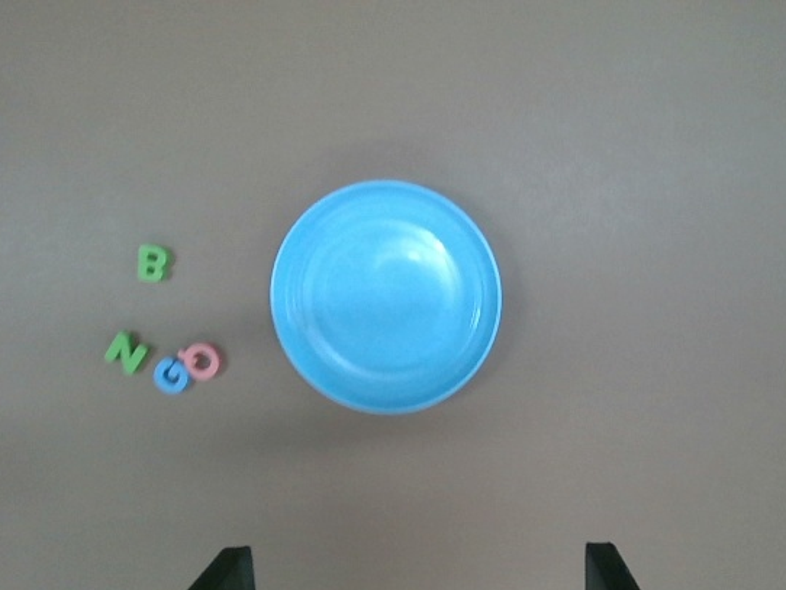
Operator: Can you tell how far the blue plate is from the camera, in inches?
Robot: The camera is 19.7 in from the blue plate.
Operator: how wide the blue plate is, in inches?
Robot: 7.8 in, roughly.
